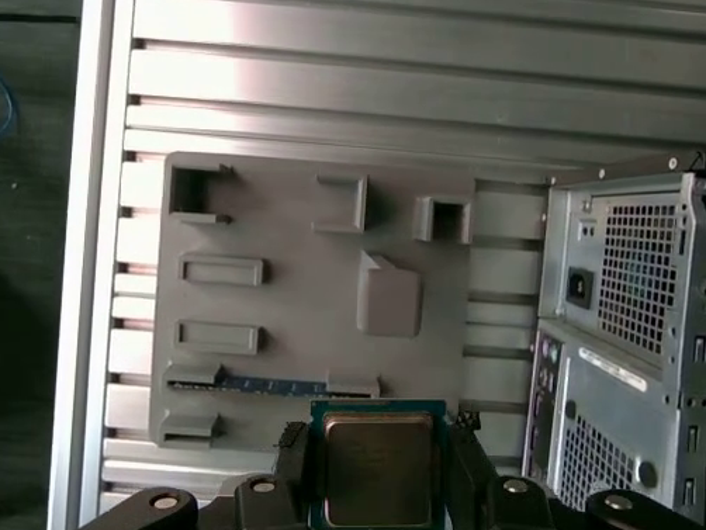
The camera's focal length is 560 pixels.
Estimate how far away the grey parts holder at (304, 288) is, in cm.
39.3
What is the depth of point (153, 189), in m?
0.395
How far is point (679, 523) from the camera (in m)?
0.100
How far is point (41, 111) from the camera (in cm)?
123.3
